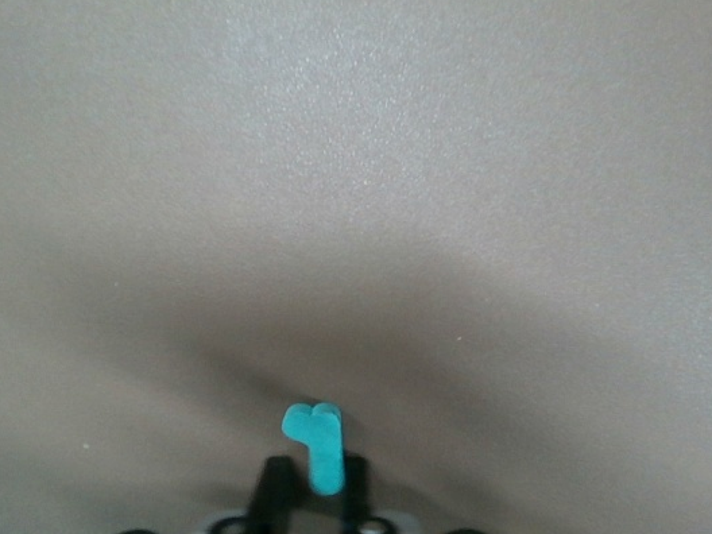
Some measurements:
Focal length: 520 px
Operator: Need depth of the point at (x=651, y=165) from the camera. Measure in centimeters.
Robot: 14.4
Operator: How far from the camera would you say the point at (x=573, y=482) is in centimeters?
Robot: 15.4
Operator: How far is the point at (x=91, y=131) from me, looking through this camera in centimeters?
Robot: 14.2
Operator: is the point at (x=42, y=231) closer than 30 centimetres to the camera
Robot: yes
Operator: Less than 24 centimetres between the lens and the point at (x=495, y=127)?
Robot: yes
